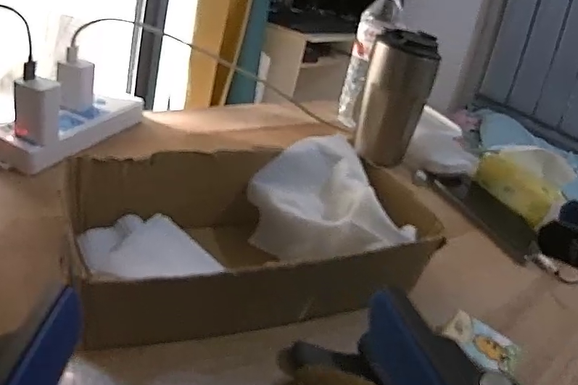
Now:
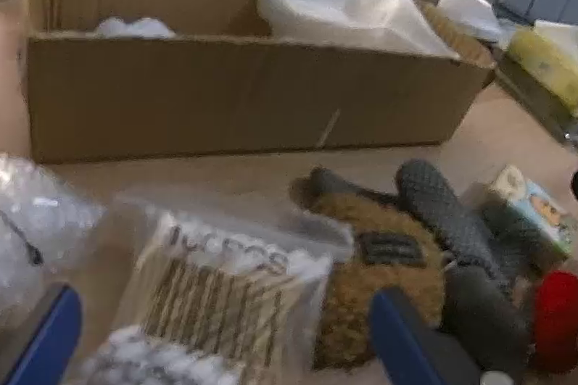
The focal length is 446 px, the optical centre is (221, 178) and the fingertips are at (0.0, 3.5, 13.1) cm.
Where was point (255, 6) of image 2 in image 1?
[245, 195]
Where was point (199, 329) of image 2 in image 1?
out of view
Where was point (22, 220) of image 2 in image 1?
out of view
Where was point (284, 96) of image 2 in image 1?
[269, 296]
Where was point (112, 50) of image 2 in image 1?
[143, 289]
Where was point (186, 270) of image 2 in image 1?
out of view
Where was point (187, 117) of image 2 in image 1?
[198, 318]
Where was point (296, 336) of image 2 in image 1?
out of view
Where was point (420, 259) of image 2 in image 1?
out of view
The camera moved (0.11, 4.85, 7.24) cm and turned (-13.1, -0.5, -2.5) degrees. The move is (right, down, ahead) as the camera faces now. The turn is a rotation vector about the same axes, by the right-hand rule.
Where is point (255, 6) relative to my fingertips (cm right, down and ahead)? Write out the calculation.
Match in image 1: (245, 195)
Lens distortion: too large to triangulate
Depth by eye ≈ 29.1 cm
Right of the camera ≈ 2.4 cm
Down from the camera ≈ -11.8 cm
Offset = (right, down, depth) − fingertips = (2.4, -11.8, 29.1) − (0.0, 3.5, 13.1) = (2.4, -15.3, 16.0) cm
Between the fingers? no
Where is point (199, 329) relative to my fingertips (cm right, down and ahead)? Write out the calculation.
Match in image 1: out of view, so can't triangulate
Depth by eye ≈ 11.6 cm
Right of the camera ≈ -0.6 cm
Down from the camera ≈ 4.1 cm
Offset = (right, down, depth) − fingertips = (-0.6, 4.1, 11.6) − (0.0, 3.5, 13.1) = (-0.6, 0.6, -1.5) cm
Between the fingers? yes
